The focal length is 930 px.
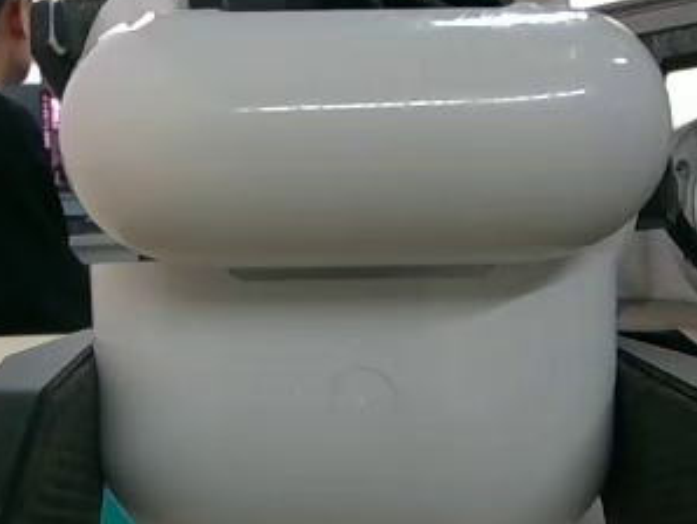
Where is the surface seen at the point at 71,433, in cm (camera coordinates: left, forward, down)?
(2.4, 7.8, 1.5)

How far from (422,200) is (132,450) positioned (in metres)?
0.035

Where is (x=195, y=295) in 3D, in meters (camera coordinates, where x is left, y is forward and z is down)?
(0.014, 0.084, 0.003)

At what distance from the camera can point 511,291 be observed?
0.084m

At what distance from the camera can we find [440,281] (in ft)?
0.276

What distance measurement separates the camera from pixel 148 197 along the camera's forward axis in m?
0.074

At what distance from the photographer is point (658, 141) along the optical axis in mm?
78

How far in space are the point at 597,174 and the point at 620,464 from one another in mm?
30

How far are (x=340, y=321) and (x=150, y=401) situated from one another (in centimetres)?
1.9

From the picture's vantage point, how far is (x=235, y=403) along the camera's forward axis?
0.084m

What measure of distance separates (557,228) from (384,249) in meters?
0.014

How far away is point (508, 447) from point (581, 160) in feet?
0.087

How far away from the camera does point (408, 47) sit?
76mm

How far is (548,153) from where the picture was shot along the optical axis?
7.5cm

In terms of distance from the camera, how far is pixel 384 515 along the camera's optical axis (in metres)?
0.085

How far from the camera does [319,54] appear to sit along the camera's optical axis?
76mm

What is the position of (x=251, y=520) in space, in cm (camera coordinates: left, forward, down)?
(0.9, 8.5, 2.4)
